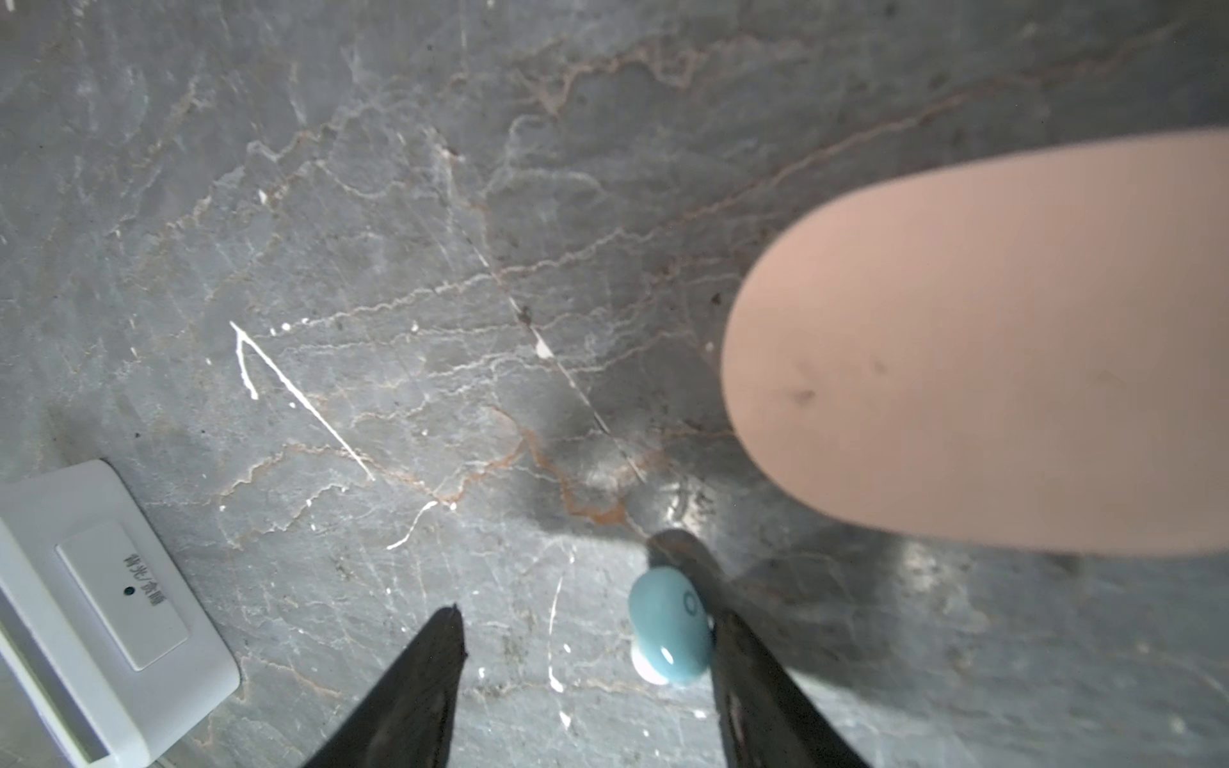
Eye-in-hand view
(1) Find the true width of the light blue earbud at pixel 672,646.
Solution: ~1.6 cm.
